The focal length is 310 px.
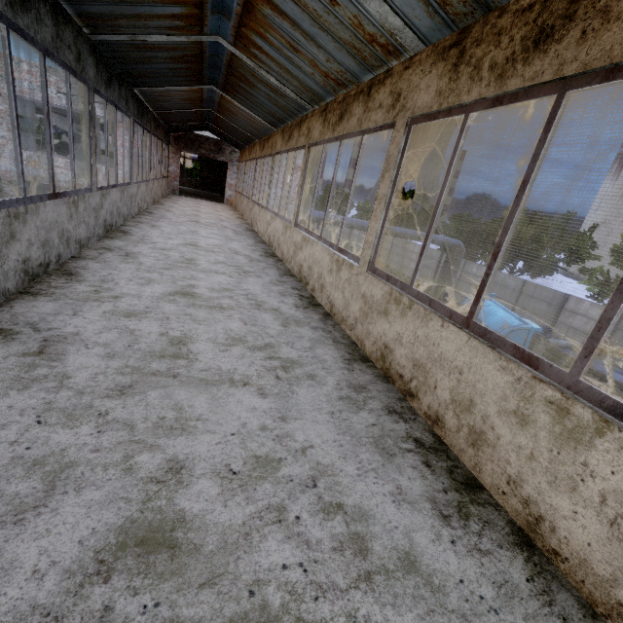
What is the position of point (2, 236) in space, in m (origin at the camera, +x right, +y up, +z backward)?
(-2.78, 0.68, -2.80)

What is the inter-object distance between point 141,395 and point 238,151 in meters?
17.6

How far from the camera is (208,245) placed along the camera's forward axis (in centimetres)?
684

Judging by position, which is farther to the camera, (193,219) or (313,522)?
(193,219)

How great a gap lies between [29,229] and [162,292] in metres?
1.39

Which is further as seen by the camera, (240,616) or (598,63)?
(598,63)

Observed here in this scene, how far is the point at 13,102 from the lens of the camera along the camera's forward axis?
282 centimetres

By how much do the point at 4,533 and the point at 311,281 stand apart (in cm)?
432

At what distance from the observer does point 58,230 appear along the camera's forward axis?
12.9ft

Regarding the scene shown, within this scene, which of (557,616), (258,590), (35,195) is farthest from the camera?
(35,195)

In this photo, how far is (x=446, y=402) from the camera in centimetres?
230

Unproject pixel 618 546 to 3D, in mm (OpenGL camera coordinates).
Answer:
(1336, -1023, -1355)

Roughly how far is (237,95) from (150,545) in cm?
869

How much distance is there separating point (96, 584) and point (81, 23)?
237 inches

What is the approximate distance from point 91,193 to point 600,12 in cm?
604

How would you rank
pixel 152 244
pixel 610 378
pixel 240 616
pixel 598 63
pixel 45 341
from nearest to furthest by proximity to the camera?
pixel 240 616, pixel 598 63, pixel 45 341, pixel 152 244, pixel 610 378

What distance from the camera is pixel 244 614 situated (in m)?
1.15

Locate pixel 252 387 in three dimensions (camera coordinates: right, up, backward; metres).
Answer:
(-0.46, -0.60, -2.43)

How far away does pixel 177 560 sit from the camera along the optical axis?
4.15 ft

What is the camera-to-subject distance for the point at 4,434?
1.63 m

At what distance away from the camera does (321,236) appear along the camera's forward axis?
16.2 ft

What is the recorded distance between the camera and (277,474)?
1.74 metres
